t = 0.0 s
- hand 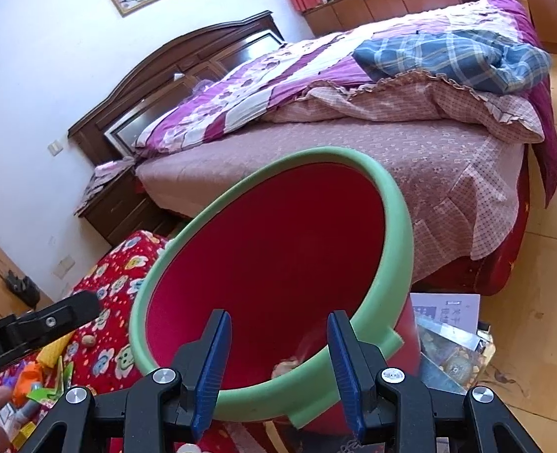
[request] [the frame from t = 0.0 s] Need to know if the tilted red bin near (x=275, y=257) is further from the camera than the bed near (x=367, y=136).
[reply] no
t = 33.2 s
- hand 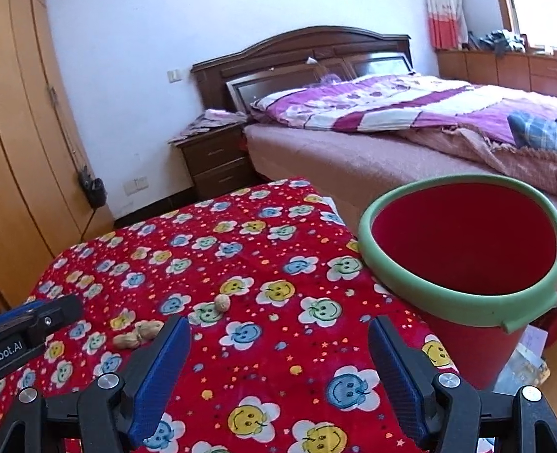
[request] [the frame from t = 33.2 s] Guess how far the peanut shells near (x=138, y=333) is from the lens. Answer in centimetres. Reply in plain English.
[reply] 27.8 centimeters, roughly.
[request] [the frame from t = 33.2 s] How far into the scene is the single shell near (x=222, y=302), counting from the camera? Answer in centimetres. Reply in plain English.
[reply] 28.8 centimeters or so.
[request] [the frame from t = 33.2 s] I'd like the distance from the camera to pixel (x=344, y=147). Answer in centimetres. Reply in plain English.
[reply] About 105.8 centimeters from the camera.
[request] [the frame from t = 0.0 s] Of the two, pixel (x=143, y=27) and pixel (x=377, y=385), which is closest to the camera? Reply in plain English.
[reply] Pixel (x=377, y=385) is closest.
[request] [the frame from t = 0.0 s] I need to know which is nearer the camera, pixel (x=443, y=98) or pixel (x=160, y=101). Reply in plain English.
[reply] Going with pixel (x=443, y=98).
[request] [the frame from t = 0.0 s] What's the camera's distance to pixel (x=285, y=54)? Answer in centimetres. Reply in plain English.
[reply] Approximately 204.4 centimeters.
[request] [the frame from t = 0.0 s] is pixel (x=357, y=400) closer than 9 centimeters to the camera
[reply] yes
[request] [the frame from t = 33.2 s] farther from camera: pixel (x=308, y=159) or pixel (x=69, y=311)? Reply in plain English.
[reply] The farther one is pixel (x=308, y=159).
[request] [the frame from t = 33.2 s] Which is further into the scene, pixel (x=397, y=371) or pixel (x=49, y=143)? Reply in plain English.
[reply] Looks like pixel (x=49, y=143).
